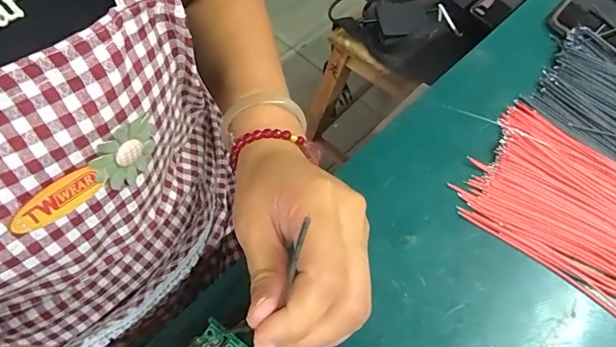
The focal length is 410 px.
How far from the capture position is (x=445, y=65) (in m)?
0.636

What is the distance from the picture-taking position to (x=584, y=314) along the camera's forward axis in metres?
0.273

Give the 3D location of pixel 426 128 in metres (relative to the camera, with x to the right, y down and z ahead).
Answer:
(0.097, -0.037, 0.329)

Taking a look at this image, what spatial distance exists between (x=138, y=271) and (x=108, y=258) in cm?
6.1

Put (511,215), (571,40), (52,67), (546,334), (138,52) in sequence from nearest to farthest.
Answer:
(52,67), (138,52), (546,334), (511,215), (571,40)

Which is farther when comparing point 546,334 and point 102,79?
point 546,334

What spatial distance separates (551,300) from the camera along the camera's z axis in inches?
10.87

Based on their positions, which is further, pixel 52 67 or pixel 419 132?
pixel 419 132

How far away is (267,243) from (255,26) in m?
0.207

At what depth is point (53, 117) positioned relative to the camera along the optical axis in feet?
0.562

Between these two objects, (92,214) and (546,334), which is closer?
(92,214)

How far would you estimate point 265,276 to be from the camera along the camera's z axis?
185 mm

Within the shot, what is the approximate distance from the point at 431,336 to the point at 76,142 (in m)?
0.232

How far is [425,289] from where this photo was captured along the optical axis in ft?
0.914

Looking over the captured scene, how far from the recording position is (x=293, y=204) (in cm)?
18.5

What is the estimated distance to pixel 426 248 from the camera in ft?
0.950

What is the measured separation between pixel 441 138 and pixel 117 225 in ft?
0.791

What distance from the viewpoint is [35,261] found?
20.0 cm

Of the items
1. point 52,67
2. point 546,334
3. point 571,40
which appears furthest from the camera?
point 571,40

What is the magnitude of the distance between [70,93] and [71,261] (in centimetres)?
9.5

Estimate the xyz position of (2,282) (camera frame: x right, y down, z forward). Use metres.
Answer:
(-0.143, 0.050, 0.196)

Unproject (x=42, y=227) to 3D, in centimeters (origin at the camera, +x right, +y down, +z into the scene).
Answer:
(-12.3, 2.4, 19.3)
